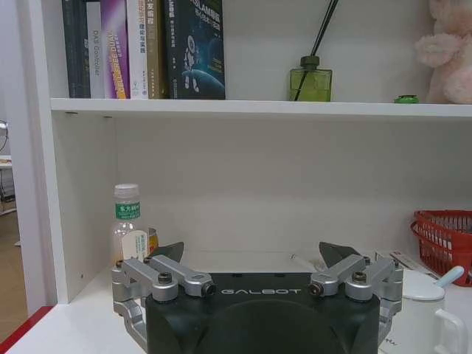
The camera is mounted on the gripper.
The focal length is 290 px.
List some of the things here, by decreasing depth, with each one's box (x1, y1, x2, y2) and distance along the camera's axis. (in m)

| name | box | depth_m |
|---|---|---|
| green glass bottle | [289, 55, 333, 102] | 0.604 |
| black stick | [294, 0, 339, 101] | 0.599 |
| red plastic basket | [411, 211, 472, 287] | 0.566 |
| pink teddy bear | [416, 0, 472, 104] | 0.529 |
| book | [165, 0, 226, 100] | 0.512 |
| book | [86, 0, 104, 99] | 0.491 |
| clear plastic bottle | [111, 184, 142, 264] | 0.478 |
| book | [76, 0, 91, 98] | 0.473 |
| book | [101, 0, 130, 99] | 0.471 |
| book | [127, 0, 148, 99] | 0.466 |
| book | [62, 0, 83, 98] | 0.465 |
| book | [145, 0, 168, 99] | 0.451 |
| small green object | [395, 95, 420, 104] | 0.423 |
| white mug | [380, 270, 468, 354] | 0.356 |
| light blue spoon | [435, 266, 465, 288] | 0.342 |

